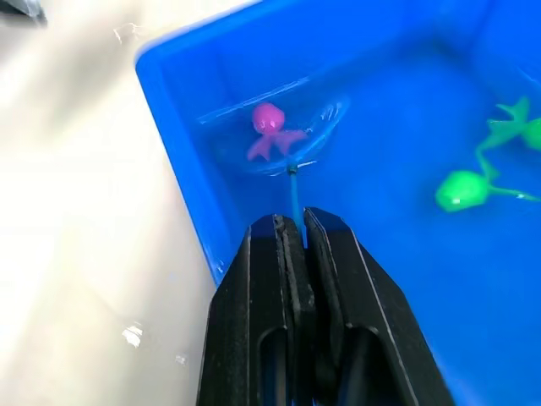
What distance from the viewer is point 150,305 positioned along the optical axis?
18.9cm

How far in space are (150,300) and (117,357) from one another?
0.110 ft

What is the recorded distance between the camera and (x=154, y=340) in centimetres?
18.0

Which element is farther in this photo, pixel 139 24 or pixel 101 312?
pixel 139 24

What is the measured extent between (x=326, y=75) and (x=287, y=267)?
17.4 cm

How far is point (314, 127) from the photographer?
19.6 centimetres

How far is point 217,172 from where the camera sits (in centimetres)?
19.1

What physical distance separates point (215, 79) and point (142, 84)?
0.149ft

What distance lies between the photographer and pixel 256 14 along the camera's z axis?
171 mm

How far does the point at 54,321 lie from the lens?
0.637 ft

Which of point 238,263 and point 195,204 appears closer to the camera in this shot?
point 238,263

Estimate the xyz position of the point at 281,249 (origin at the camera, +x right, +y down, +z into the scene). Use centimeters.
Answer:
(0.2, 1.1, 7.1)

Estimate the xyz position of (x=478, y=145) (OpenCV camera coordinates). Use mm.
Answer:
(112, -30, 176)

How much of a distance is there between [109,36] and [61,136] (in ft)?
0.418

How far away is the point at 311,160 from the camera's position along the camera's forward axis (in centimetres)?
18.8

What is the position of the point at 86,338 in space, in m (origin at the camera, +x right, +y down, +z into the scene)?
(-0.105, 0.079, 0.187)

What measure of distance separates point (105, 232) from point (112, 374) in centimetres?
8.7

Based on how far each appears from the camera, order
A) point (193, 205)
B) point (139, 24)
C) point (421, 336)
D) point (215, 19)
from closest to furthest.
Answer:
point (421, 336), point (193, 205), point (215, 19), point (139, 24)

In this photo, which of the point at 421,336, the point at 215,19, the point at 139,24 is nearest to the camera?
the point at 421,336

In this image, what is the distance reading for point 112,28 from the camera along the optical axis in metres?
0.336

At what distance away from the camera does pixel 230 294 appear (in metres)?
0.062

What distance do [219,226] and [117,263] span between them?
4.86 inches

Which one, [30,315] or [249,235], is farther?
[30,315]
